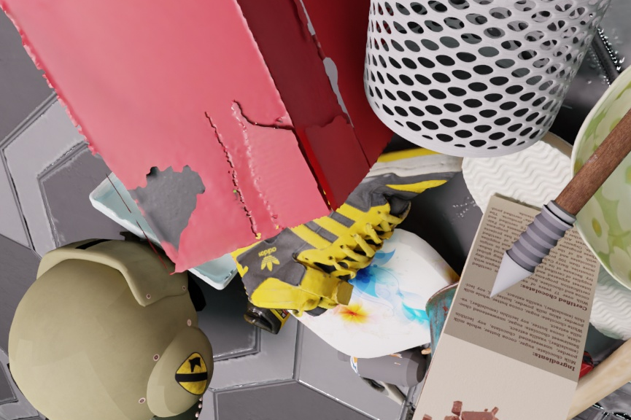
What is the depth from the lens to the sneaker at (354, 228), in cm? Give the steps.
Opposite edges: (248, 298), (461, 158)
Actual span across the line of sight ≈ 22.5 cm
Apparent span = √((461 − 248)² + (298 − 158)²) = 255 px
Focal length ≈ 670 px
Distance = focal length × actual span / apparent span = 670 × 22.5 / 255 = 59.1 cm
